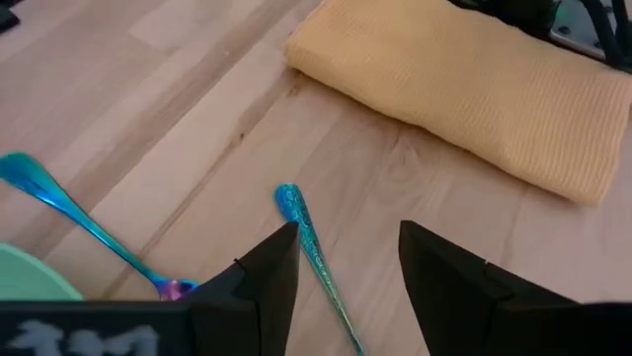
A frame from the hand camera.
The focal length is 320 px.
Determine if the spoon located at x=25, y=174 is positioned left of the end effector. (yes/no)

Yes.

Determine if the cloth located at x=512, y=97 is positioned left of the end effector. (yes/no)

No.

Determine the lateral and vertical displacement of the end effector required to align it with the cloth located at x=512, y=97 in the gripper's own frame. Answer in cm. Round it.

13 cm to the right, 3 cm up.

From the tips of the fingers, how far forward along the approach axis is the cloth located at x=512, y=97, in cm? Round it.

Roughly 14 cm.

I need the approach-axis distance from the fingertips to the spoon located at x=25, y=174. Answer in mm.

Roughly 89 mm.

